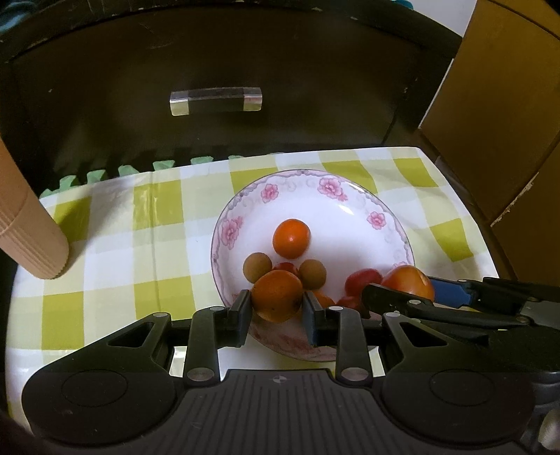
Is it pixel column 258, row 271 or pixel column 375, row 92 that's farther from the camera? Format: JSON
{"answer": "pixel column 375, row 92"}
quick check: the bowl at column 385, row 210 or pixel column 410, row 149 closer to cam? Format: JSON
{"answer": "bowl at column 385, row 210"}
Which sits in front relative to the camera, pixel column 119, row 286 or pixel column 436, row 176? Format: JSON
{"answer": "pixel column 119, row 286"}
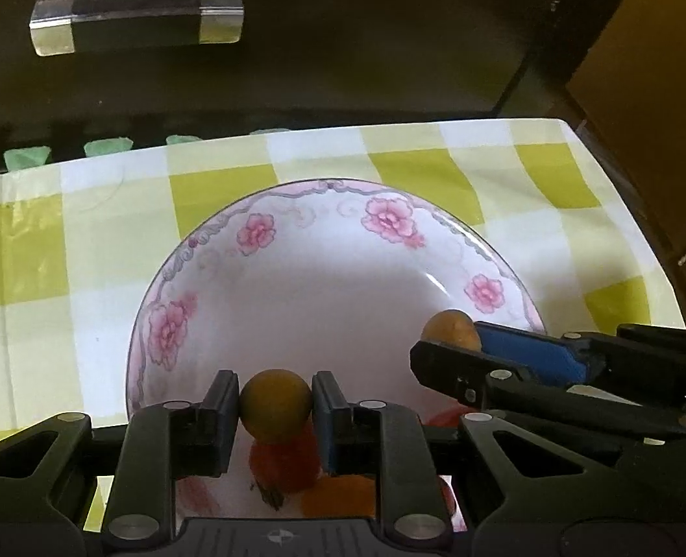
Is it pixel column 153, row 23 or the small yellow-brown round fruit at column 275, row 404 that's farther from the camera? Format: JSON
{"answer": "pixel column 153, row 23"}
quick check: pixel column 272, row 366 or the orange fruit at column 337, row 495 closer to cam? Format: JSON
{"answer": "orange fruit at column 337, row 495"}
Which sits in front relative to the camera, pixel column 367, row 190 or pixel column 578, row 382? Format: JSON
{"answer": "pixel column 578, row 382"}
